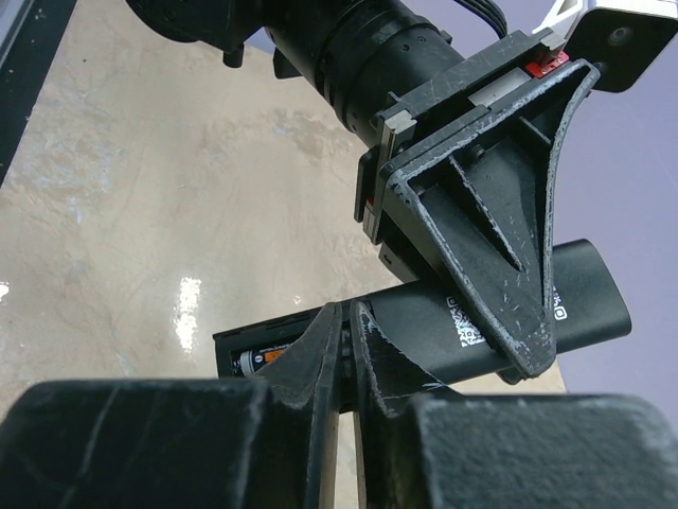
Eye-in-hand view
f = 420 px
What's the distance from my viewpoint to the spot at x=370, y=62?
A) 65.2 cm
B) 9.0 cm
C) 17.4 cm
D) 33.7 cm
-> C
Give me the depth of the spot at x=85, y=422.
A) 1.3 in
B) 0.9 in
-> A
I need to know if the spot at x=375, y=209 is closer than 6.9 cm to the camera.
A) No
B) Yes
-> A
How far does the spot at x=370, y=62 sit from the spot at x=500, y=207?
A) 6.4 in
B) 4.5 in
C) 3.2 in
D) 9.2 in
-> C
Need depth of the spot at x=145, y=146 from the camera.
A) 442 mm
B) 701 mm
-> A
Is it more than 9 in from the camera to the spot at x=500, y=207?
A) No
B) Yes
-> A
